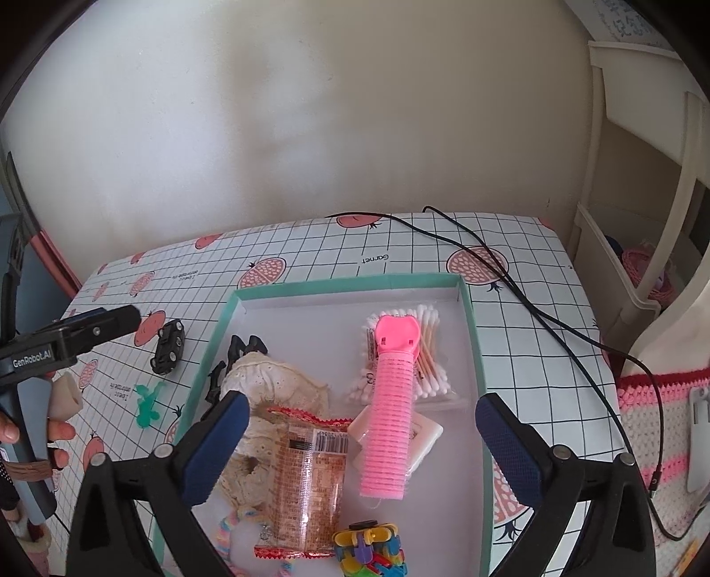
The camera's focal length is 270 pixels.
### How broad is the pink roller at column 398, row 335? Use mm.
around 21 millimeters

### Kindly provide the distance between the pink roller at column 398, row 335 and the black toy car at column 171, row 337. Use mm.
around 252 millimeters

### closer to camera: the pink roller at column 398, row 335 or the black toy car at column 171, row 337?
the pink roller

